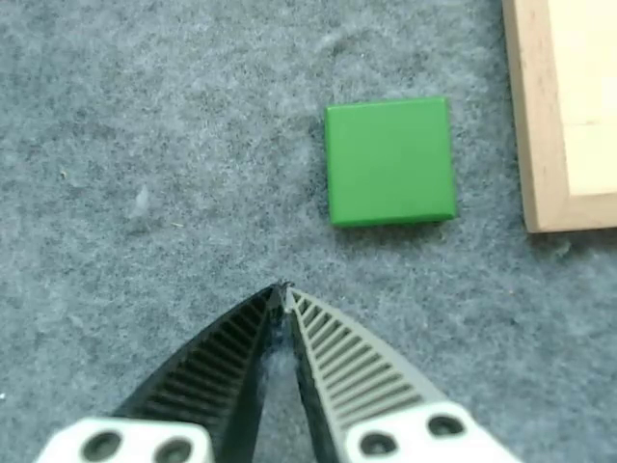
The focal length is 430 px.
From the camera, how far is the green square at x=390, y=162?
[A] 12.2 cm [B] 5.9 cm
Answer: A
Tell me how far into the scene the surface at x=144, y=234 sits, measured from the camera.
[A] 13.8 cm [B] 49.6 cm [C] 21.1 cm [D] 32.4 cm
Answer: A
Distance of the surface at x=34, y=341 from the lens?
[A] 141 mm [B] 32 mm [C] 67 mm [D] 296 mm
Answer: A
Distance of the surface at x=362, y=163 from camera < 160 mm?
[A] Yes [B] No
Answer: A
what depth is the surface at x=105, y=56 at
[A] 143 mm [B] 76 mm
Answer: A
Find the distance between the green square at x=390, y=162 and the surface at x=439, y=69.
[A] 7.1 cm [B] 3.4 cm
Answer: B
